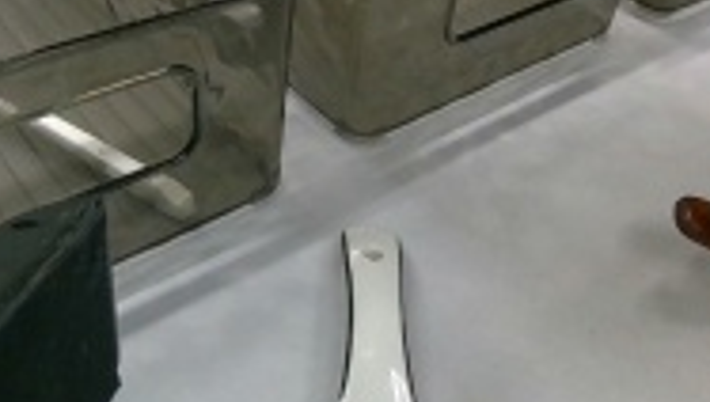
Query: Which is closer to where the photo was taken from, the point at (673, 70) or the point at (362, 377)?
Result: point at (362, 377)
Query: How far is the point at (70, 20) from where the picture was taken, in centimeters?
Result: 32.2
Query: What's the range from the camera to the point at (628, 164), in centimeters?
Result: 29.6
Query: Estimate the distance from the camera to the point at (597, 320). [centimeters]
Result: 24.0
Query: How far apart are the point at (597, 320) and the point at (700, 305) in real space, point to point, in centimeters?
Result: 3.5
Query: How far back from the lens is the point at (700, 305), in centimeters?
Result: 24.9
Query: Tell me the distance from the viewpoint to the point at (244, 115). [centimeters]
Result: 23.2
